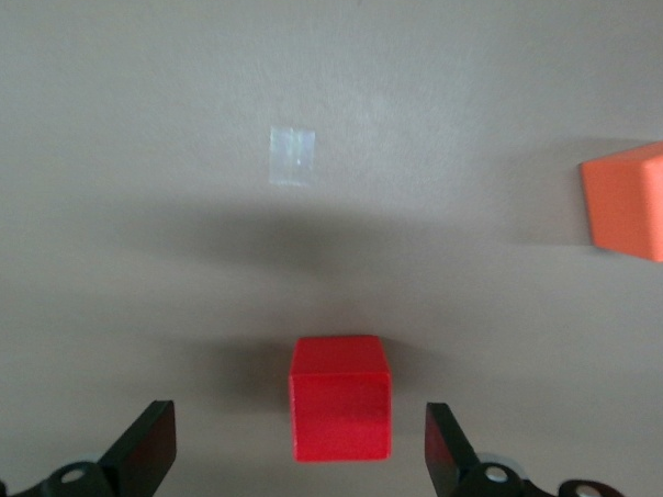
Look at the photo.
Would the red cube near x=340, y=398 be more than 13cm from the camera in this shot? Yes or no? Yes
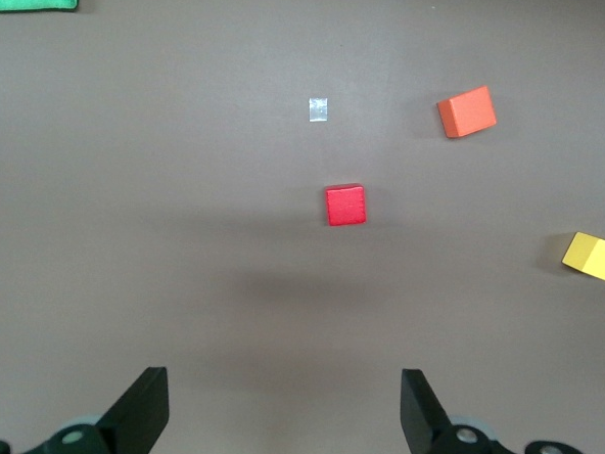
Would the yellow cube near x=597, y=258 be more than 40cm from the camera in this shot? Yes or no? Yes
